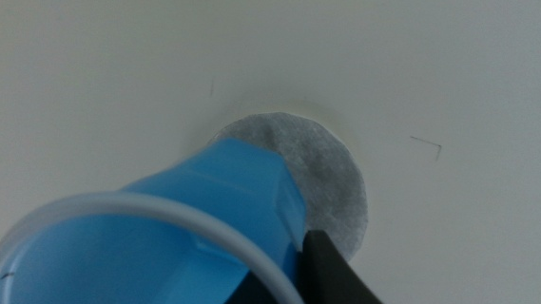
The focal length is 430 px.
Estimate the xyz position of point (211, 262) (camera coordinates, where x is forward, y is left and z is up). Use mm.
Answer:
(150, 20, -38)

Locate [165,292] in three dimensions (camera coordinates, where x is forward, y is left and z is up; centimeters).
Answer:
(14.6, 3.5, -4.7)

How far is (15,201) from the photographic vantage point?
0.755 ft

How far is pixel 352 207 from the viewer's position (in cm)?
20.3

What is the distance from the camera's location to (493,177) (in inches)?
7.87

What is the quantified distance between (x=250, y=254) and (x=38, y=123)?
0.171 meters

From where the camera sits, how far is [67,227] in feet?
0.524

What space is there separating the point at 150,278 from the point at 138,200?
0.029 metres

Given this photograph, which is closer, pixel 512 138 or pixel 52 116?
pixel 512 138

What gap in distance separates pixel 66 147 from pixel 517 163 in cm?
21.8

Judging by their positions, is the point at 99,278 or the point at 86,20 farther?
the point at 86,20

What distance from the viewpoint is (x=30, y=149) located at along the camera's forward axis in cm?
22.5

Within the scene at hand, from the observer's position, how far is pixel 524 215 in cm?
19.9

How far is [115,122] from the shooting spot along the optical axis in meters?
0.213

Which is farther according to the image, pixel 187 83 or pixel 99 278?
pixel 187 83

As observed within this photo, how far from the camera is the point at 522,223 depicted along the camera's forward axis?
7.85 inches

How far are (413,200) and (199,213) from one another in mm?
110

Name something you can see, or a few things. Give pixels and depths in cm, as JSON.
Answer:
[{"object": "cup", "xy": [207, 216], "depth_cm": 14.7}, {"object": "mat", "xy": [325, 180], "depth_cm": 20.2}]
